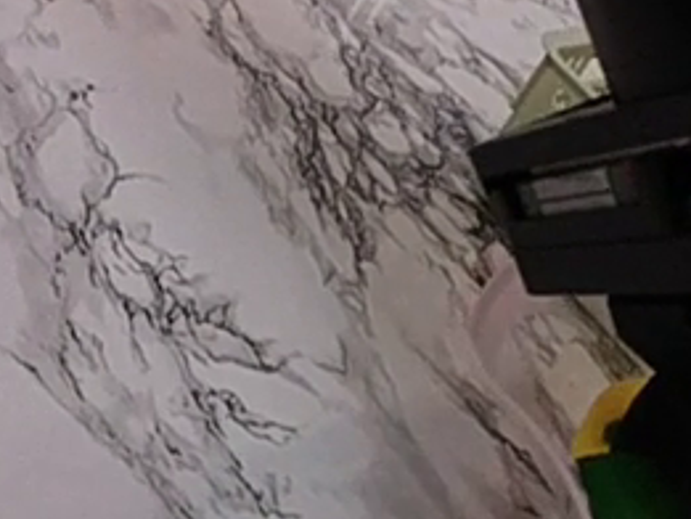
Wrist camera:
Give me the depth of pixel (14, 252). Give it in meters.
Roughly 0.288m.
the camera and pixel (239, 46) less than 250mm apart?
No
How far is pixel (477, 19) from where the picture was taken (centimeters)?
Somewhere near 58.7cm.
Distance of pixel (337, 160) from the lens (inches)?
That's 15.9in.
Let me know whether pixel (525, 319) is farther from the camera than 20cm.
Yes
